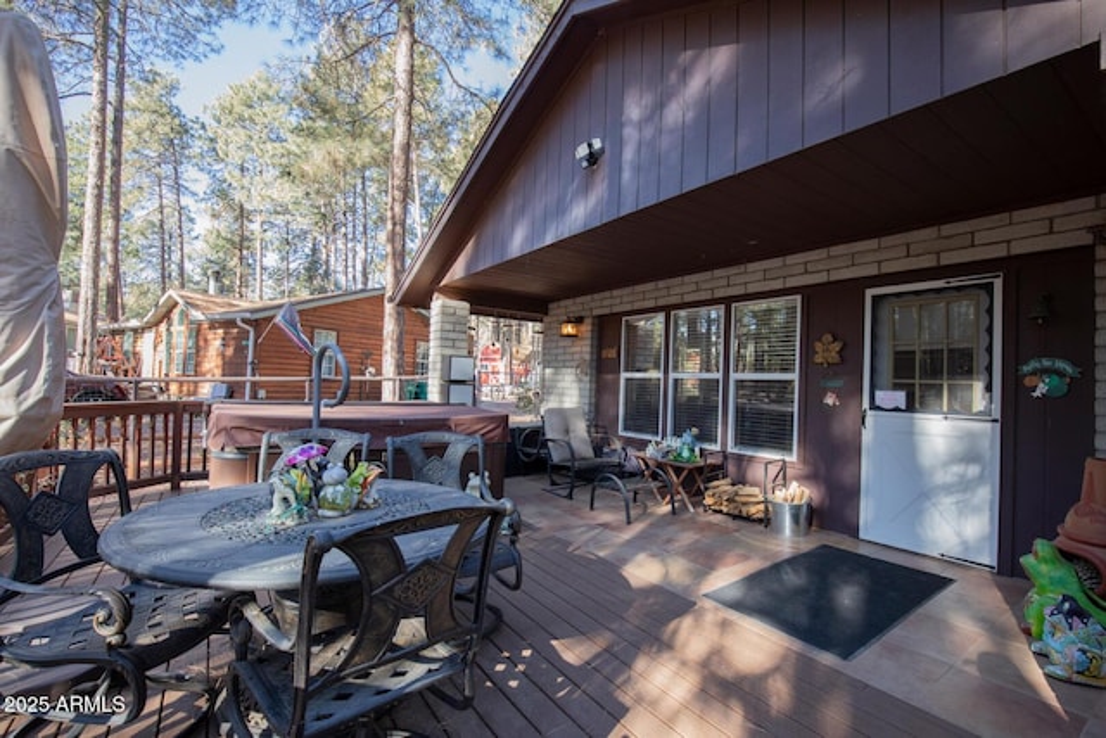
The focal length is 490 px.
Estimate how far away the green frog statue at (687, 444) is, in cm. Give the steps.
Opposite edges: (689, 427), (689, 462)
Physical size ≈ 33.0 cm
Apparent size = 462 − 427 = 35 px
Distance from the camera = focal length × physical size ÷ apparent size = 490 × 33.0 ÷ 35 = 462.0 cm
